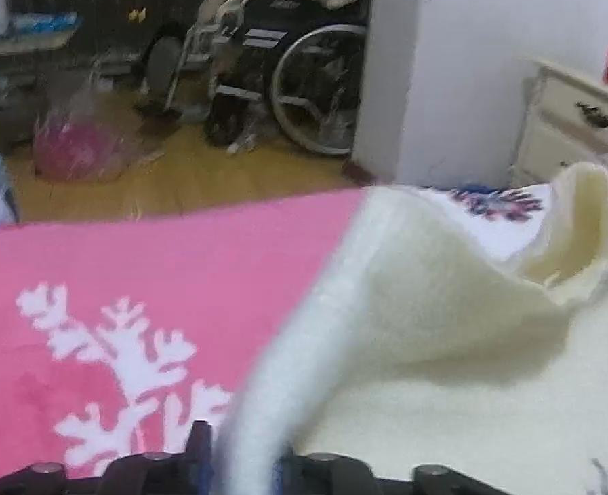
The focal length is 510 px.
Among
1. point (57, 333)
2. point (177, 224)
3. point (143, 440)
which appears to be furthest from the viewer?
point (177, 224)

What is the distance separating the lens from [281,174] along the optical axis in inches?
65.32

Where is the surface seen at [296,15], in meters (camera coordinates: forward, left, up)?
(1.597, 0.004, 0.789)

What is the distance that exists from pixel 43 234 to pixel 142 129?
5.510 feet

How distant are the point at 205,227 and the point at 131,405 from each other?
0.155m

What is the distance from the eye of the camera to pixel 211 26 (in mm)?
1653

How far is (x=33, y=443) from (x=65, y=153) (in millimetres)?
1522

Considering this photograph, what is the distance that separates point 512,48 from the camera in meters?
1.306

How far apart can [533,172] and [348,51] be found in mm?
705

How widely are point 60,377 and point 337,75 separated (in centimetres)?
161.1

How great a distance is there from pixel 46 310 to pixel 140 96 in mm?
1870

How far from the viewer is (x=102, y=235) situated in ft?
0.994

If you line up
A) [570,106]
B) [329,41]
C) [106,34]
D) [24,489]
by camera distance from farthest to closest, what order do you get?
[106,34] → [329,41] → [570,106] → [24,489]

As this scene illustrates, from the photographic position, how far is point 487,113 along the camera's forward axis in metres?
1.399

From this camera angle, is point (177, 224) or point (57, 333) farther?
point (177, 224)

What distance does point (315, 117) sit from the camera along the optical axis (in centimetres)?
177.6

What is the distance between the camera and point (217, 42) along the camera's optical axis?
5.482 ft

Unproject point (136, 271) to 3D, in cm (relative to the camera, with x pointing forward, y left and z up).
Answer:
(27.5, 9.4, -1.2)

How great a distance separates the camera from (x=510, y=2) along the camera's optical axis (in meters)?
1.234

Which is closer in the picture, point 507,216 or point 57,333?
point 57,333

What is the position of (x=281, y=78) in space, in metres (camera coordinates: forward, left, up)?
(1.700, 0.065, 0.591)

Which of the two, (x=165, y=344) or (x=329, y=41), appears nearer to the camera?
(x=165, y=344)

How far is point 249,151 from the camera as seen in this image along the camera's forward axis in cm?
179.9
